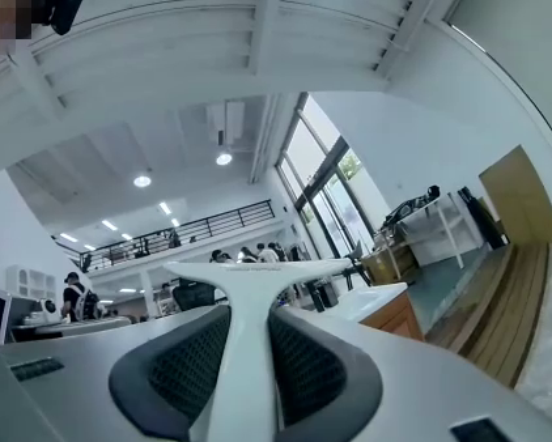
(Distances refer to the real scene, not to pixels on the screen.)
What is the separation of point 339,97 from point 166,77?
2.943 metres

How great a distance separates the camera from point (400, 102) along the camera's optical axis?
7.268ft

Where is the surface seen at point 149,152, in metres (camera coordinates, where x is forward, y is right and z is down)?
(5.252, -3.985, -2.151)

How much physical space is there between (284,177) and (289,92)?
506.3cm

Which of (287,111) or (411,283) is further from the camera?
(287,111)

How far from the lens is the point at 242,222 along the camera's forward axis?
700.1cm

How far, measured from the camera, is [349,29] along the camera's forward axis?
151.3 centimetres

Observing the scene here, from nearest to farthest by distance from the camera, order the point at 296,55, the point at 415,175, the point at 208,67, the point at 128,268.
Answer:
the point at 208,67 → the point at 296,55 → the point at 415,175 → the point at 128,268

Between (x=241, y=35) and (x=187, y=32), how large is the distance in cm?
47.2

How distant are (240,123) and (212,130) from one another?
2.738ft

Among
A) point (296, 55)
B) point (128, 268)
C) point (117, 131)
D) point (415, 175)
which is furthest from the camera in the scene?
point (128, 268)

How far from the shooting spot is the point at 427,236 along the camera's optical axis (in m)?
2.326

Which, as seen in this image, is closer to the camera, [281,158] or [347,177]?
[347,177]

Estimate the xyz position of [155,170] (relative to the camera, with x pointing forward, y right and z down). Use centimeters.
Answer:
(599.1, -423.3, -173.3)

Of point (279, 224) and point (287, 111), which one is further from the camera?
point (279, 224)

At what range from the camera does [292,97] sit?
4446 millimetres

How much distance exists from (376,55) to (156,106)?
107.04 inches

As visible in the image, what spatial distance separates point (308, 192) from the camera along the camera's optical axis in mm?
5613

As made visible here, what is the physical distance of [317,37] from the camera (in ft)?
4.986

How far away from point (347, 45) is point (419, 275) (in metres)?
2.887

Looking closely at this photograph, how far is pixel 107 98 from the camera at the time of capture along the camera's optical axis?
3.595 feet

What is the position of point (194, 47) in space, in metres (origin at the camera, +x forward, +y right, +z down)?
(1.190, -0.647, -1.437)

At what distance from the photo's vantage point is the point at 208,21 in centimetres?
104.2
